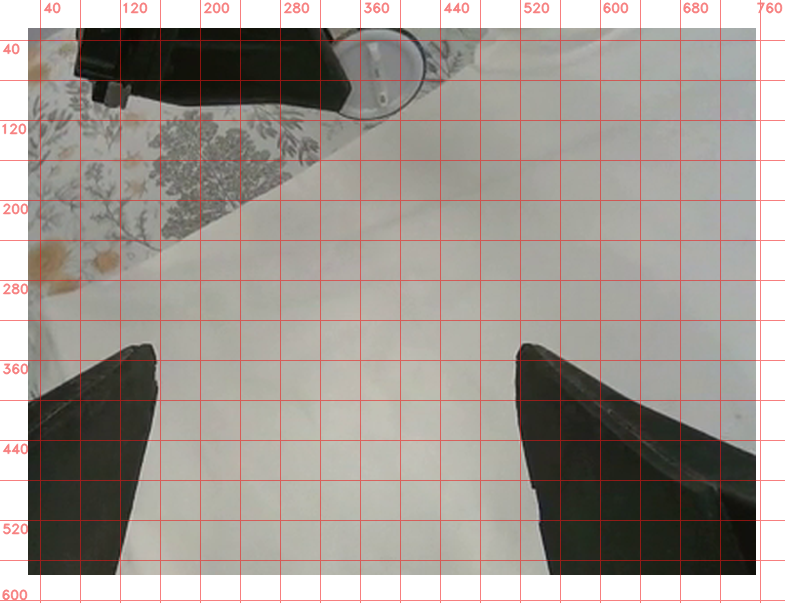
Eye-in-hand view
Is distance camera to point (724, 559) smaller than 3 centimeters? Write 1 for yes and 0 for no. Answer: 0
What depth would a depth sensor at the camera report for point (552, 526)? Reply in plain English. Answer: Point (552, 526) sits 13 centimeters from the camera.
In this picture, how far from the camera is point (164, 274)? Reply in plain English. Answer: The distance from the camera to point (164, 274) is 49 centimeters.
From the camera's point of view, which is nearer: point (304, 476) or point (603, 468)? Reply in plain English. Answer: Looking at point (304, 476) and point (603, 468), the camera sits closer to point (603, 468).
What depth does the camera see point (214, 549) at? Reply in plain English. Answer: The camera is separated from point (214, 549) by 40 centimeters.
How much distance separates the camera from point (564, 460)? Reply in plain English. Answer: Relative to the camera, point (564, 460) sits at a depth of 12 centimeters.
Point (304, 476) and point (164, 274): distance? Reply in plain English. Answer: The actual distance between point (304, 476) and point (164, 274) is close to 18 centimeters.
